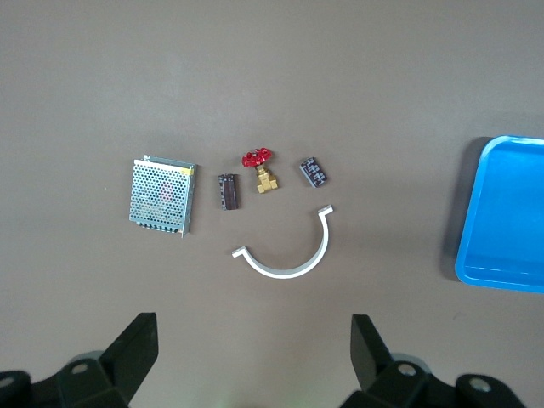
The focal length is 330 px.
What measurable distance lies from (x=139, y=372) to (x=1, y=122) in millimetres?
680

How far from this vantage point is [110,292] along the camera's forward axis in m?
0.654

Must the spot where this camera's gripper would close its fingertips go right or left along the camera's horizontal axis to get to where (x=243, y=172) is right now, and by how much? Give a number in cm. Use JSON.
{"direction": "left", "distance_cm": 4.6}

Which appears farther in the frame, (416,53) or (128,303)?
(128,303)

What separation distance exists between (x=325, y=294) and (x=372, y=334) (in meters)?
0.521

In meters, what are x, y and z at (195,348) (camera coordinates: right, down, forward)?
(-0.163, 0.287, 0.670)

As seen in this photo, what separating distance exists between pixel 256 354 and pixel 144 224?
1.110ft

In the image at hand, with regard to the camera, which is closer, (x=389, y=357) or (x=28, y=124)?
(x=389, y=357)

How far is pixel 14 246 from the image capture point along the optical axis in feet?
2.112

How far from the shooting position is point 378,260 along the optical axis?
2.018 ft

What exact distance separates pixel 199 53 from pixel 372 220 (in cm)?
42.2

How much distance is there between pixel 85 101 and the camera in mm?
583

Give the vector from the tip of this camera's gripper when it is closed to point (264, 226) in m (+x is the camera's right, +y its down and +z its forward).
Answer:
(-0.008, -0.027, 0.448)

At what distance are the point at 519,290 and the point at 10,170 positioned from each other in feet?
3.139

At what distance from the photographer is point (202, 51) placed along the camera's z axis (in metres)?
0.557

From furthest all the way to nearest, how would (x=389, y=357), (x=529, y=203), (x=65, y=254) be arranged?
(x=65, y=254), (x=529, y=203), (x=389, y=357)

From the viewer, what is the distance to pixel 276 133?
579mm

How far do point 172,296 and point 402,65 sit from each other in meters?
0.594

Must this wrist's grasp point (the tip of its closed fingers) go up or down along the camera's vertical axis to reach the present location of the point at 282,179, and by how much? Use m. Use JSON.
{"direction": "up", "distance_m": 0.112}

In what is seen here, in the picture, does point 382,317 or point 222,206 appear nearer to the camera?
point 222,206

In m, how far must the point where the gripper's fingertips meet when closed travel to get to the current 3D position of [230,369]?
0.584

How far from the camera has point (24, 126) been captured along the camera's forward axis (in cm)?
59.7

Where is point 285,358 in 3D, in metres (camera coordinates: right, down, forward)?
(0.021, 0.305, 0.665)

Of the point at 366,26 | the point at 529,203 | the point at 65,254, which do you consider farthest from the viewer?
the point at 65,254

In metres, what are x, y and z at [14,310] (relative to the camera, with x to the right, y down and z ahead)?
(-0.536, 0.212, 0.672)

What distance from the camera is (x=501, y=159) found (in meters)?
0.566

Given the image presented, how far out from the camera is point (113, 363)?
114 millimetres
